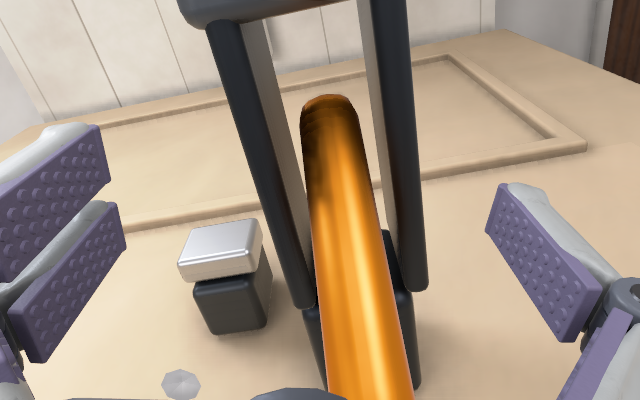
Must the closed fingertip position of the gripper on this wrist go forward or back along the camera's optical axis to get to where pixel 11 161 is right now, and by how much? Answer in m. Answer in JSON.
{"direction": "back", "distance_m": 0.037}

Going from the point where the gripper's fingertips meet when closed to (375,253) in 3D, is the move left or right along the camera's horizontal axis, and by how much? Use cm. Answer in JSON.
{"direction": "right", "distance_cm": 2.9}

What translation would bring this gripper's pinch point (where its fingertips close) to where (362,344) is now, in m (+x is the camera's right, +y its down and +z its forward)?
(0.021, 0.057, 0.029)

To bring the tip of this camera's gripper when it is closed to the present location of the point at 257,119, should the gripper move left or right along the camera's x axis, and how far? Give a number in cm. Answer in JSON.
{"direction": "left", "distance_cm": 2.4}

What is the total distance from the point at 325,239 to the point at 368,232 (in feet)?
0.064

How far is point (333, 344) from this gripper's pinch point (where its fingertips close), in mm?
69

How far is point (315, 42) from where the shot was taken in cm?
119.7

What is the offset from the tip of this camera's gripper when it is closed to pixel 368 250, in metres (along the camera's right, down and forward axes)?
(0.026, 0.023, 0.048)

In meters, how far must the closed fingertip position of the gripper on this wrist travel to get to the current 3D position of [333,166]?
0.072

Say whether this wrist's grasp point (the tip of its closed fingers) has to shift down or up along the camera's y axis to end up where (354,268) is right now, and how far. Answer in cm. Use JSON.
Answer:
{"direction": "down", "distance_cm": 3.0}

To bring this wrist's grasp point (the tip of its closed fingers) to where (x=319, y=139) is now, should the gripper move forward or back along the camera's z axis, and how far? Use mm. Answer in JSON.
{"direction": "forward", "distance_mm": 80}

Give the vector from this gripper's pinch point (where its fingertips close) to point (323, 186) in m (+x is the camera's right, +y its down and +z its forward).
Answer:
(0.006, -0.006, 0.066)

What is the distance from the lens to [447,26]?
1180 millimetres

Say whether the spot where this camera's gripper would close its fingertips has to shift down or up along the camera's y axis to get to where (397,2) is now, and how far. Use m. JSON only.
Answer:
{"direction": "up", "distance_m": 0.078}

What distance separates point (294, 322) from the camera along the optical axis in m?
0.382

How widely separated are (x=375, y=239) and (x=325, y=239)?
0.074 feet

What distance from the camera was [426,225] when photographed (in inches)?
18.35

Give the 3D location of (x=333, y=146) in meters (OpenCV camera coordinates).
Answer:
(0.007, -0.027, 0.208)

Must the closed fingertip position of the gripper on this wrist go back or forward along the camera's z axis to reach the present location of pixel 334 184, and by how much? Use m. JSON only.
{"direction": "forward", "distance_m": 0.065}

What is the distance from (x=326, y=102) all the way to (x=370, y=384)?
5.50 inches
